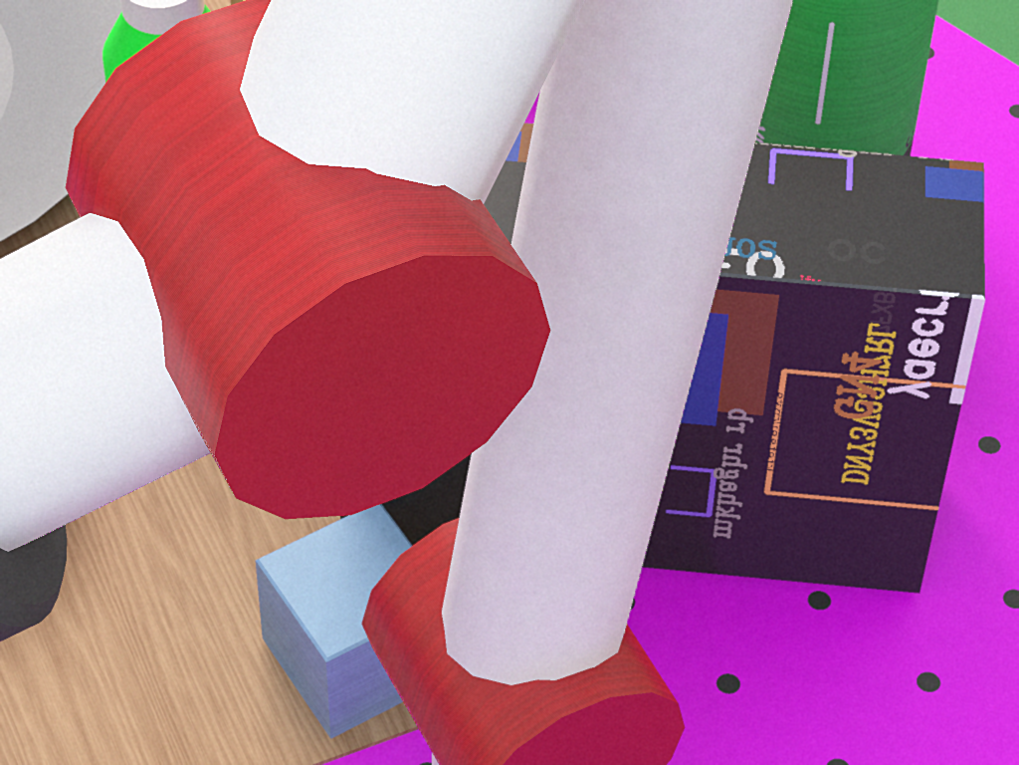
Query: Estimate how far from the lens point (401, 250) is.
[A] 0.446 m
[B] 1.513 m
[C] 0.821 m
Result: [A]
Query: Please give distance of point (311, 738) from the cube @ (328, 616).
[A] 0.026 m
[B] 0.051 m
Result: [B]
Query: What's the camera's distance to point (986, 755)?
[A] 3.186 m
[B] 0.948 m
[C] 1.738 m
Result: [B]
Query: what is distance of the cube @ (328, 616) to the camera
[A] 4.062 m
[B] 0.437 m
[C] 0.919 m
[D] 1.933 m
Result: [C]
